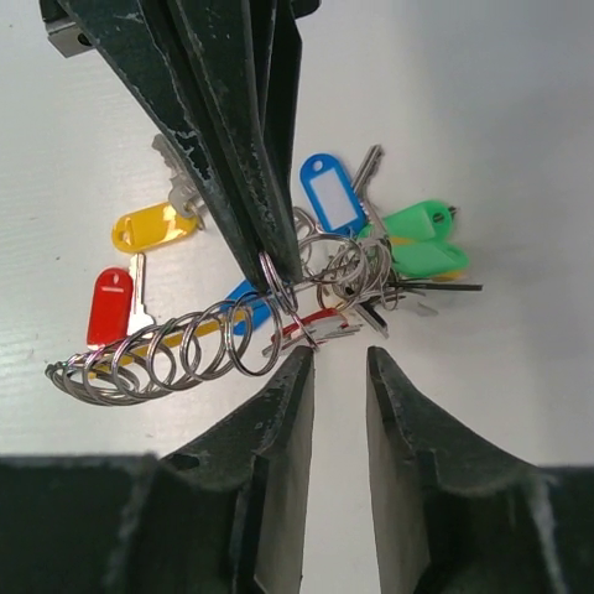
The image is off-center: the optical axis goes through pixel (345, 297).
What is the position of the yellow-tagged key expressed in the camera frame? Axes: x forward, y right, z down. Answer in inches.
(11.2, -4.1, -1.5)

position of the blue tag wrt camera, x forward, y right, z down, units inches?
(10.7, -0.4, -2.1)

